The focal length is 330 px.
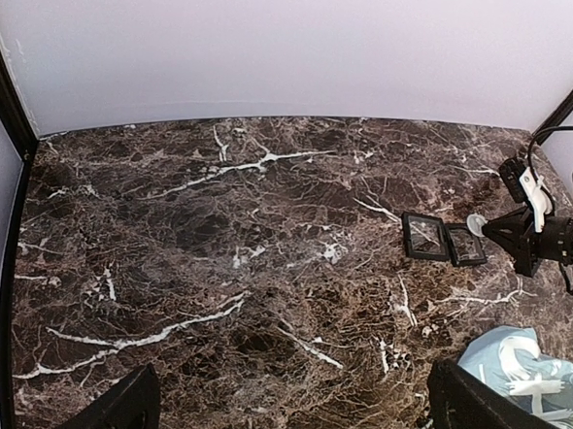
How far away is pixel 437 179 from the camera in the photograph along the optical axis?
0.527 metres

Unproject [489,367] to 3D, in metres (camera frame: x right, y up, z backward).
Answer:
(0.251, -0.188, -0.329)

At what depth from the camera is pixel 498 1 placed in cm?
39.2

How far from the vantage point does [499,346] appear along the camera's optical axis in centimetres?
33.8

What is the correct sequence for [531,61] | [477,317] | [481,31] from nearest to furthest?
[477,317] < [481,31] < [531,61]

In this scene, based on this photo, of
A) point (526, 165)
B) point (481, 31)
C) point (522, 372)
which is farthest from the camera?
point (526, 165)

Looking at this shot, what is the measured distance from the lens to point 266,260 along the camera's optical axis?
1.270 ft

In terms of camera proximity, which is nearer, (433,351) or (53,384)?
(53,384)

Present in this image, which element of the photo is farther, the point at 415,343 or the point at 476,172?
the point at 476,172

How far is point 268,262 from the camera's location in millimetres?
387

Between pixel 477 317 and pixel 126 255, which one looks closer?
pixel 126 255

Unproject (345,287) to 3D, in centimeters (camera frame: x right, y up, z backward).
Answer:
(7.0, -8.8, -38.9)

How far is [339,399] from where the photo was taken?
0.316 metres

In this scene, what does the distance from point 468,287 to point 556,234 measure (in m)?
0.153

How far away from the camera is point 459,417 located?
0.064m

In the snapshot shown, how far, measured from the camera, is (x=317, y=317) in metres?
0.363

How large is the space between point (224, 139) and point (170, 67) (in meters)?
0.132

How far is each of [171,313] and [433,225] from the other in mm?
380

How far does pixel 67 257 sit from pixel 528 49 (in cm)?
85.3

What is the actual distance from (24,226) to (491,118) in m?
0.911

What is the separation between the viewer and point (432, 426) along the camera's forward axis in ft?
0.257

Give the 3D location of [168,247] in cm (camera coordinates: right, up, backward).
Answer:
(-13.7, -3.8, -37.0)

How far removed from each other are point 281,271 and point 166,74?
308mm
